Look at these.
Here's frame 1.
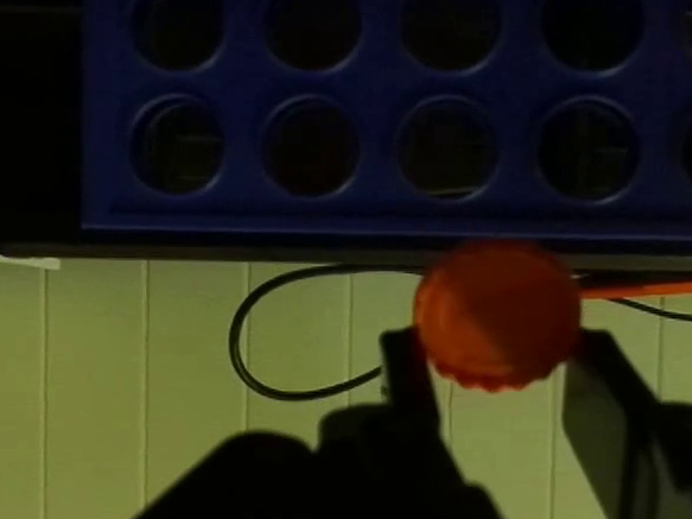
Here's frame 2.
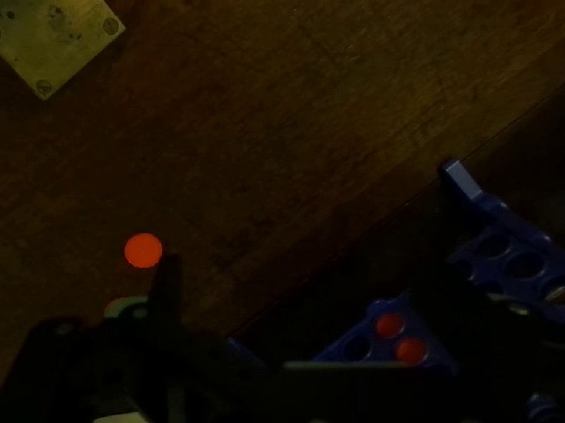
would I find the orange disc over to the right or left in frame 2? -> Left
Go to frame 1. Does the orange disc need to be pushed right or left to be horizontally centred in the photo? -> Left
